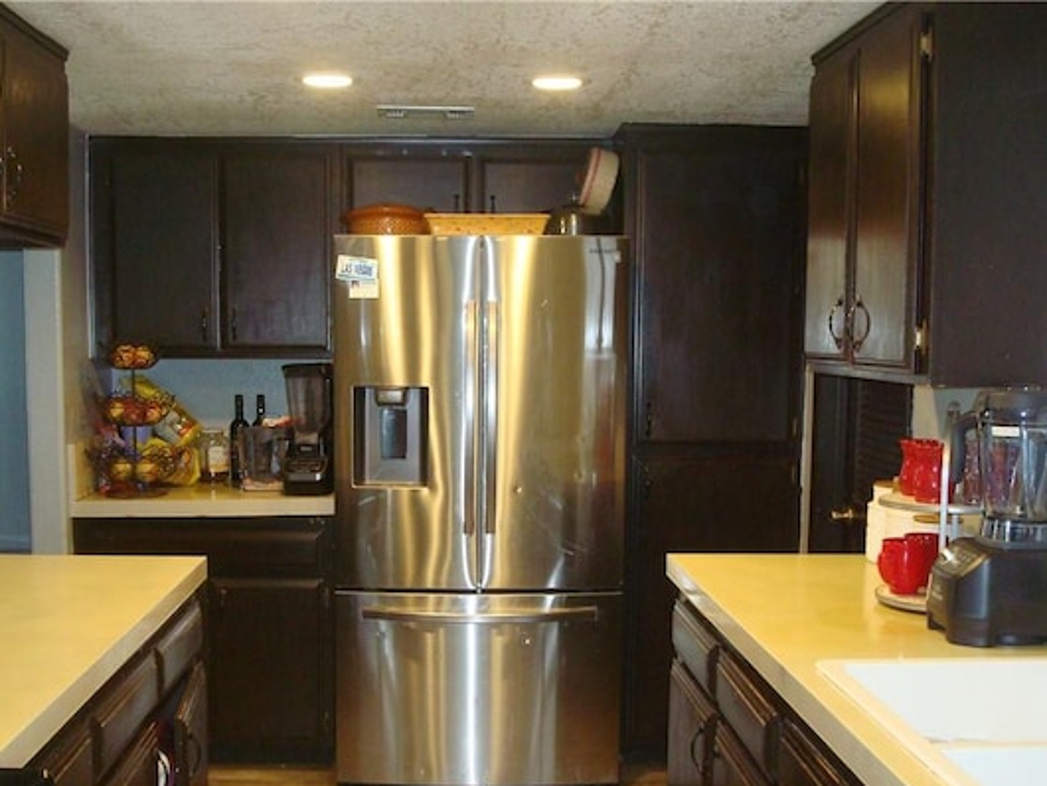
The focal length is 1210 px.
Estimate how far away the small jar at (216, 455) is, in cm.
427.7
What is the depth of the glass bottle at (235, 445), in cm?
429.3
